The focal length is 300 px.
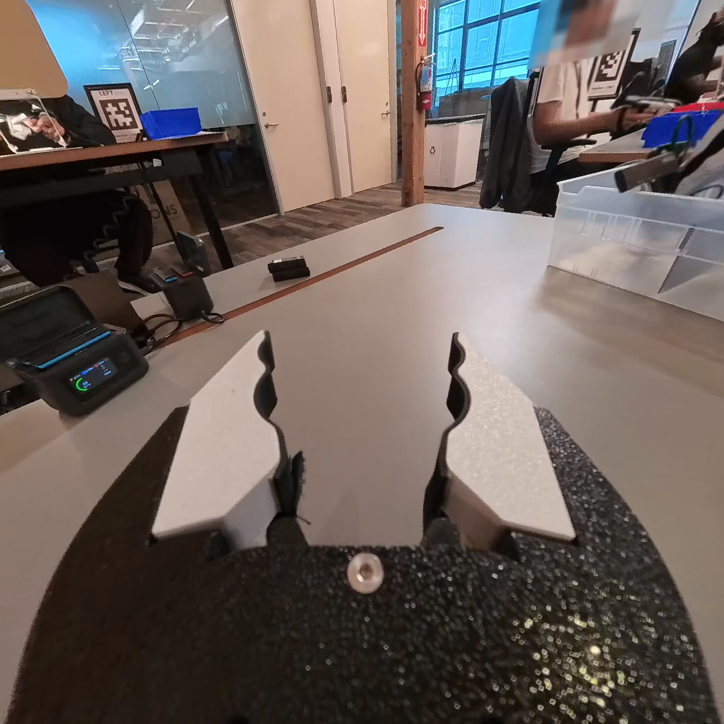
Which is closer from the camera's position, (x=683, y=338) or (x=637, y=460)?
(x=637, y=460)

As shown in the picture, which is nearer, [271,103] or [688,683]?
[688,683]

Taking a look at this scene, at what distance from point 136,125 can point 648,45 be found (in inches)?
173.27

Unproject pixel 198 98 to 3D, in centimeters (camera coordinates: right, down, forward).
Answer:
(-158.2, -255.2, 293.9)

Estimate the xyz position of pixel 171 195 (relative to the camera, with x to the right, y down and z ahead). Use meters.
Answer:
(-2.019, -1.763, 3.224)

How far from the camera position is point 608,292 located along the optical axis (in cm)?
35.9

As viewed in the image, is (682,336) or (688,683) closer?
(688,683)

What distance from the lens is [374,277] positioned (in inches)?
17.72

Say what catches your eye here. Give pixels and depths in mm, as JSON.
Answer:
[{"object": "worktop", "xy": [450, 274], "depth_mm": 435}]

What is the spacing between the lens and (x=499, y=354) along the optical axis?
0.941 feet

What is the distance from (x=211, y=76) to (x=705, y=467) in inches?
168.69

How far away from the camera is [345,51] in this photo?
3601 millimetres

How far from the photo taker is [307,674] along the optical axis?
40mm

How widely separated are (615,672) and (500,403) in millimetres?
58

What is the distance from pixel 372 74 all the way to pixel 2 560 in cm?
543.6

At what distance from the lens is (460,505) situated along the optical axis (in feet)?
0.227

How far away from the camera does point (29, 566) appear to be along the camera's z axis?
17.4 centimetres

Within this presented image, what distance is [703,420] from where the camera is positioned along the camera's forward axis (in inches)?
8.33
